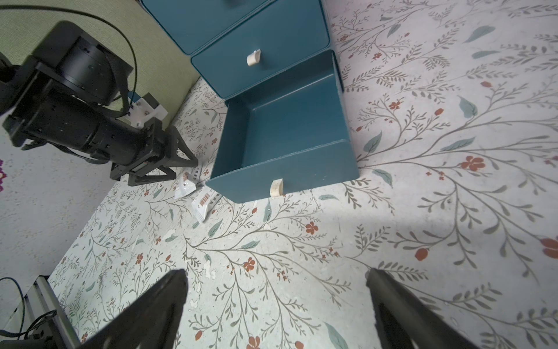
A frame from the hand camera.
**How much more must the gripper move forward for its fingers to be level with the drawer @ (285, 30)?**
22.7 cm

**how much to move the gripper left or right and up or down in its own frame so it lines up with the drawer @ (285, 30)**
0.9 cm right and 12.5 cm up

